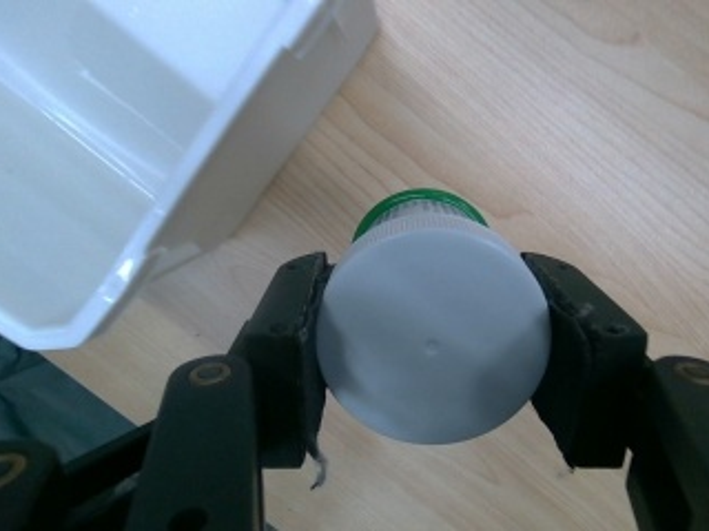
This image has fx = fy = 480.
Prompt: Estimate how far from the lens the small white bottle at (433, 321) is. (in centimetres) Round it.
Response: Estimated at 8 centimetres.

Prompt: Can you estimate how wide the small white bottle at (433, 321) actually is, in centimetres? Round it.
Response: I'd put it at 4 centimetres.

